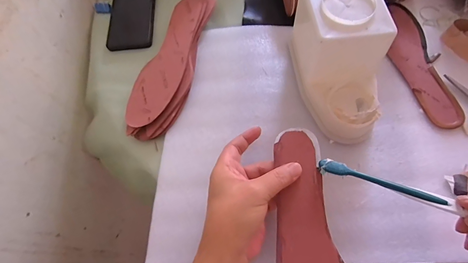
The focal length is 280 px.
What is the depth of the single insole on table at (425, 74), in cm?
44.9
